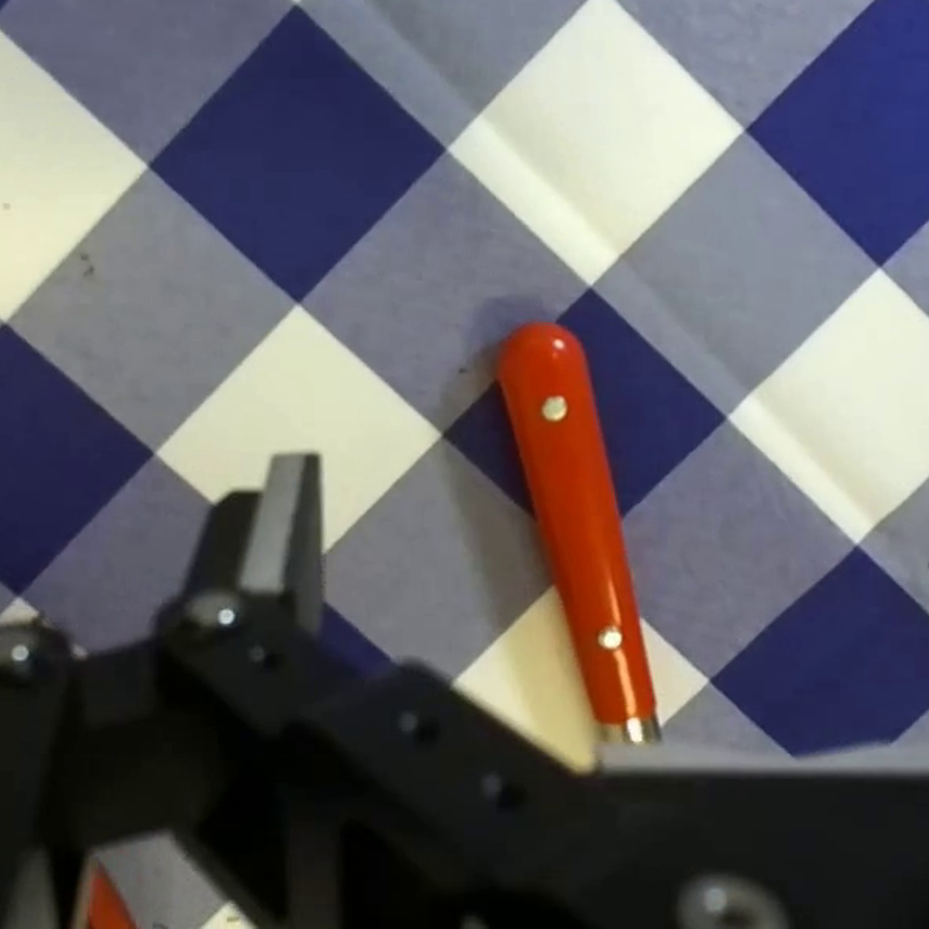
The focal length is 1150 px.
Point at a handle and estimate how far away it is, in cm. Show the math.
Location: (543, 368)
Opposite edges: (544, 544), (620, 525)
Size in pixels = √((620 − 544)² + (544 − 525)²) = 78 px
Actual size ≈ 1.6 cm
Distance from the camera = focal length × actual size / size in pixels = 1150 × 1.6 / 78 = 23.6 cm
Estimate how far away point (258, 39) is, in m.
0.231
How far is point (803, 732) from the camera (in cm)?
25.7
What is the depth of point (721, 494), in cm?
24.8
